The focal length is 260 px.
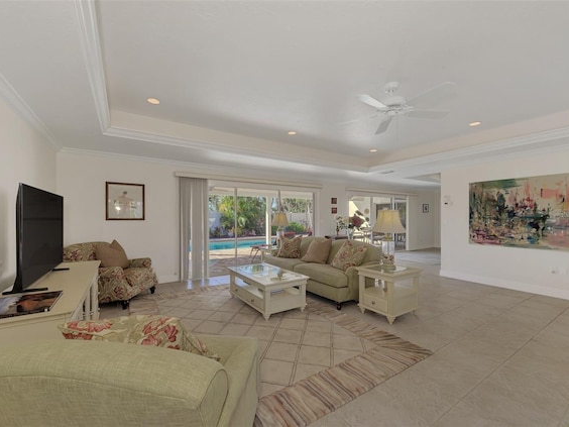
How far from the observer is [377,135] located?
4.26 m

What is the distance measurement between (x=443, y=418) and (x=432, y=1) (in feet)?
8.54

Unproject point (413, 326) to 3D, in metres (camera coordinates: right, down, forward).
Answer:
(1.46, 1.29, 3.08)

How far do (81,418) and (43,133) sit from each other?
11.9ft

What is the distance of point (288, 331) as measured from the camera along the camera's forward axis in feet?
9.51

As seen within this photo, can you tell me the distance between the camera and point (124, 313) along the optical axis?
331 cm

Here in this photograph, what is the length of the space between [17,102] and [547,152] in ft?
22.4

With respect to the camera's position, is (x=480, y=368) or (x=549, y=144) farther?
(x=549, y=144)

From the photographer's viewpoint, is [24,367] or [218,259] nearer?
[24,367]

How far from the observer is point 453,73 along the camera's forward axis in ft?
8.06

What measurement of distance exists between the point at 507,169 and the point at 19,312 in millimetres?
6515

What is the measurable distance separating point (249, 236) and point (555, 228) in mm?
5624

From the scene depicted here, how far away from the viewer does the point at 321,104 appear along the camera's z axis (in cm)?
303

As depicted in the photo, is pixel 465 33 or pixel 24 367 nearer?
pixel 24 367

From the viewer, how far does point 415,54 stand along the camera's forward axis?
7.02 ft

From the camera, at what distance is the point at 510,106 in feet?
10.7

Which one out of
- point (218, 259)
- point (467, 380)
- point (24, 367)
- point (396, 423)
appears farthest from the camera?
point (218, 259)

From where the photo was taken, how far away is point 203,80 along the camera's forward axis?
96.8 inches

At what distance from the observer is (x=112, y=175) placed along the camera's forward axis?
14.1 feet

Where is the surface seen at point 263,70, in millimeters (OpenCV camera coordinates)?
(-190, -1269, 2315)

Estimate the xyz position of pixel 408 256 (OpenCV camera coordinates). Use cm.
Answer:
(367, 129, 803)

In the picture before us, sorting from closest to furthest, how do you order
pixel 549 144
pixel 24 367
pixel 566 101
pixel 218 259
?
pixel 24 367 → pixel 566 101 → pixel 549 144 → pixel 218 259

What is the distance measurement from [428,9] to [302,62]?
917 millimetres
